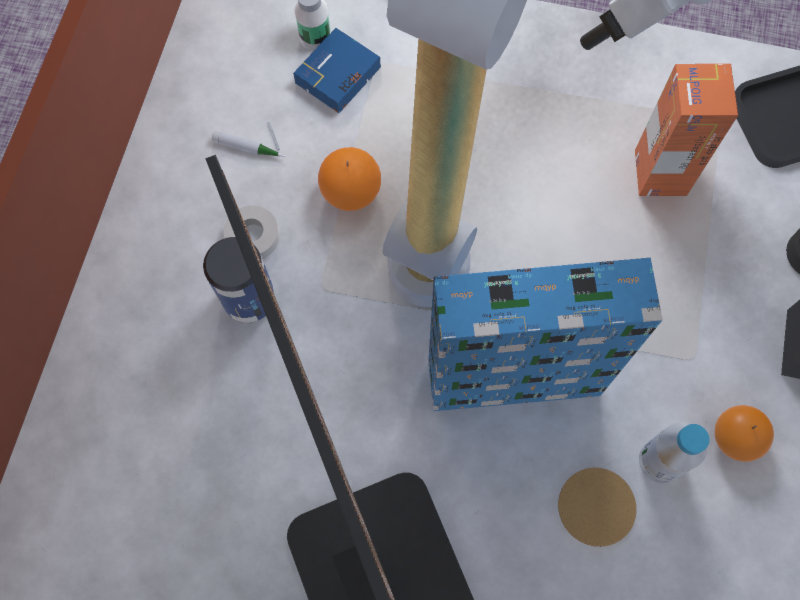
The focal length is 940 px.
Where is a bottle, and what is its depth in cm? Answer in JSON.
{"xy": [674, 452], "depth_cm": 98.5}
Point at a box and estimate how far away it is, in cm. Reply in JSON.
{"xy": [337, 70], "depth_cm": 124.2}
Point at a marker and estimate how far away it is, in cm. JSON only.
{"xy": [243, 144], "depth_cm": 122.2}
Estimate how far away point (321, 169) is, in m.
1.16
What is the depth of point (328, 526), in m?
1.07
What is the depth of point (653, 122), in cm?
113.2
